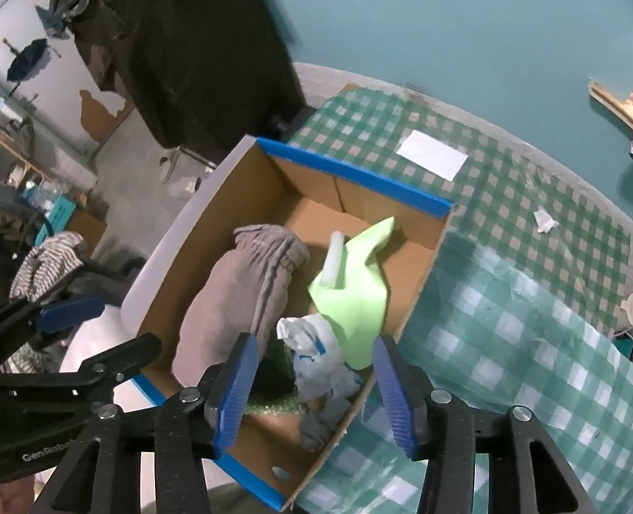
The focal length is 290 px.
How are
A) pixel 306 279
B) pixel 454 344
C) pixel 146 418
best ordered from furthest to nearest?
pixel 306 279 > pixel 454 344 > pixel 146 418

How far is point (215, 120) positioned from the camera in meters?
0.87

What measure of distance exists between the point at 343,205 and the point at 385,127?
0.62 metres

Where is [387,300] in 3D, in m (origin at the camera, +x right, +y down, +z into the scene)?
(0.081, 0.049, 0.316)

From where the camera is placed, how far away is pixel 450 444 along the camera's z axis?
57 millimetres

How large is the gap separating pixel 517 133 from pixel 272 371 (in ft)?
2.90

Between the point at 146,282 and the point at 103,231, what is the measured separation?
1603 mm

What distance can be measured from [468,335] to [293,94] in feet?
3.81

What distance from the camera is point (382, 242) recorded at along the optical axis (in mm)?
304

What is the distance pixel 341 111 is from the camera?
34.49 inches

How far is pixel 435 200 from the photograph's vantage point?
228 millimetres

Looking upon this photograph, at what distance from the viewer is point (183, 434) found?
60 millimetres

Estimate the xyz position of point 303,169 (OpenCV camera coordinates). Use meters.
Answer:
(-0.014, -0.099, 0.312)

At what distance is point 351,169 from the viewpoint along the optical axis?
26.1 cm

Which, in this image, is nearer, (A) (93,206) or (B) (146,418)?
(B) (146,418)

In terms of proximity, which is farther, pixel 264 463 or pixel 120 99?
pixel 120 99

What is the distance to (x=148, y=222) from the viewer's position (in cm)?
142.2

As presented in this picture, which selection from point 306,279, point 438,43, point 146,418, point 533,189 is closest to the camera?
point 146,418

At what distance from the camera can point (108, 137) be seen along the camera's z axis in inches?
78.60

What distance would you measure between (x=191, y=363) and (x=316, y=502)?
0.736ft

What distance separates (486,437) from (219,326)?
25.3 centimetres

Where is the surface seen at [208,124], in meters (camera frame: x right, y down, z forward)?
(-0.370, -0.460, 0.862)

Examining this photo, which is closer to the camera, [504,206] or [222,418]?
[222,418]
